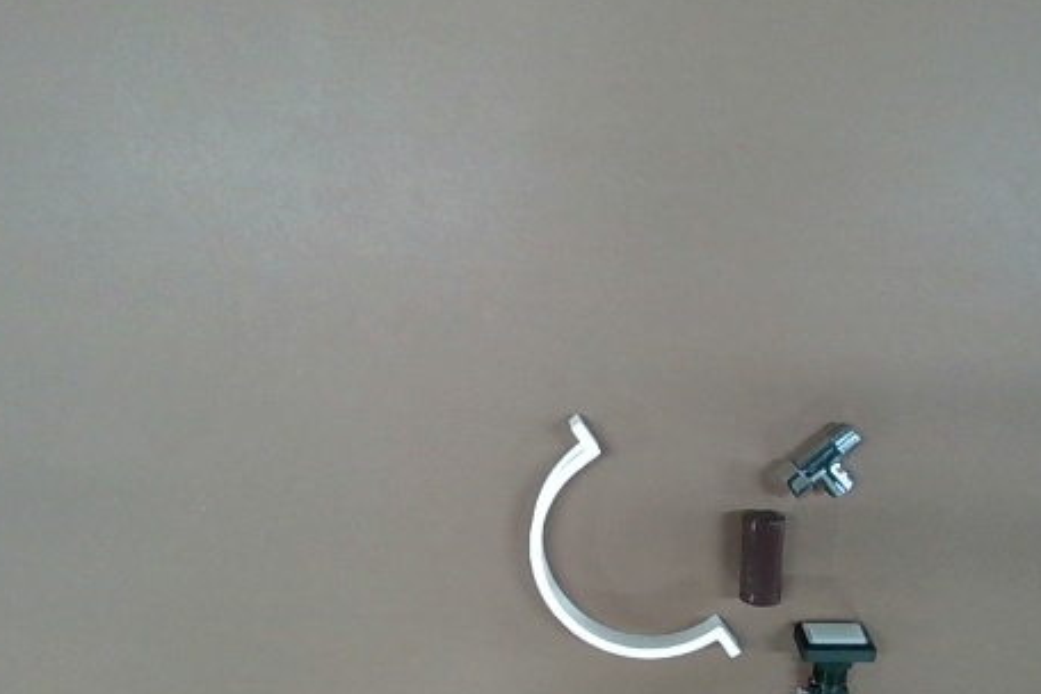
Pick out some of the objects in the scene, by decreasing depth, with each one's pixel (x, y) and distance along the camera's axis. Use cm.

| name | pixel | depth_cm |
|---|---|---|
| white curved plastic part | [713, 631] | 61.5 |
| dark brown cylinder | [763, 530] | 59.7 |

